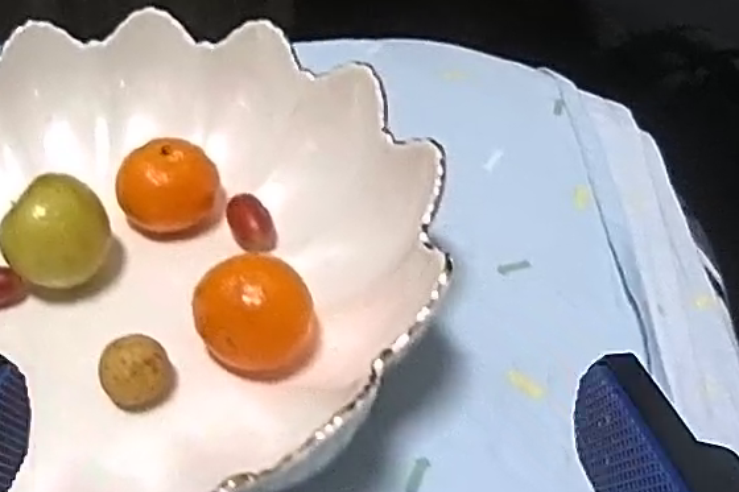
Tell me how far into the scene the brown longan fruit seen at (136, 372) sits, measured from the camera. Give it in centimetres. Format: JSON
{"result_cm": 27.8}
